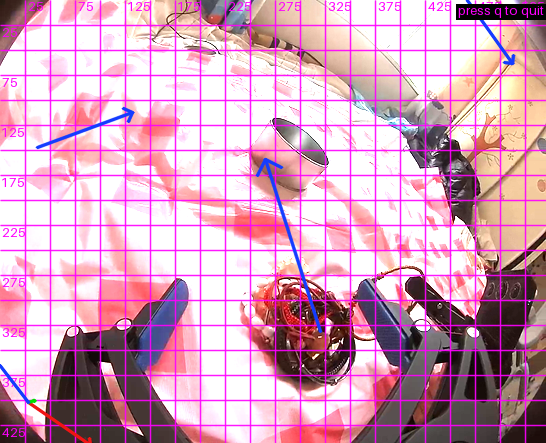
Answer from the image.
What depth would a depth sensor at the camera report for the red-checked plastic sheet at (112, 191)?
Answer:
The red-checked plastic sheet at (112, 191) lies at roughly 12.9 cm from the camera.
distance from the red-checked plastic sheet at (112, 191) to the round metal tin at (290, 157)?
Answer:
In the real scene, the red-checked plastic sheet at (112, 191) and the round metal tin at (290, 157) are separated by 18.8 cm, point to point.
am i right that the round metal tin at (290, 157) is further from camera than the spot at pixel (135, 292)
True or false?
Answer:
true
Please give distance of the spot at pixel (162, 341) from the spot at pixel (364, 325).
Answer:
In the real scene, the spot at pixel (162, 341) and the spot at pixel (364, 325) are separated by 20.1 cm, point to point.
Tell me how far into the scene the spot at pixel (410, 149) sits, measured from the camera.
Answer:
Measured from the camera, the spot at pixel (410, 149) is 95.3 cm away.
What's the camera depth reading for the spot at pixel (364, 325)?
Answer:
Relative to the camera, the spot at pixel (364, 325) sits at a depth of 19.3 cm.
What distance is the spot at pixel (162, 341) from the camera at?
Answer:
The range from the camera to the spot at pixel (162, 341) is 7.4 cm.
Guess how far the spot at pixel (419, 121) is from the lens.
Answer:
The image puts the spot at pixel (419, 121) at a depth of 100.9 cm.
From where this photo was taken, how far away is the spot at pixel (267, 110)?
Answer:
The depth of the spot at pixel (267, 110) is 36.1 cm.
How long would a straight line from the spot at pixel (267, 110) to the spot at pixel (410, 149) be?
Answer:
The Euclidean distance from the spot at pixel (267, 110) to the spot at pixel (410, 149) measures 101.2 cm.
